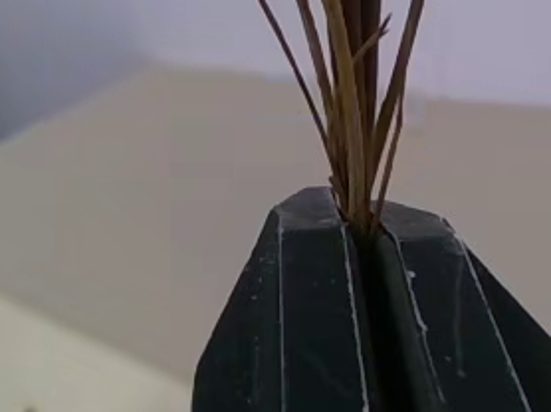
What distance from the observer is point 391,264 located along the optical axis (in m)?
0.075

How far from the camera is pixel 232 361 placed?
6.8 centimetres

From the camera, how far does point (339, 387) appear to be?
0.206 ft

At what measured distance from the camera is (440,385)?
6.3cm

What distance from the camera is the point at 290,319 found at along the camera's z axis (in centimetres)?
6.8

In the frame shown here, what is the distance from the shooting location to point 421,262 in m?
0.074

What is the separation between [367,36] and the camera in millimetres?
81

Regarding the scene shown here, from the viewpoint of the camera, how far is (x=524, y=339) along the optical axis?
0.068 metres

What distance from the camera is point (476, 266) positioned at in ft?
0.245
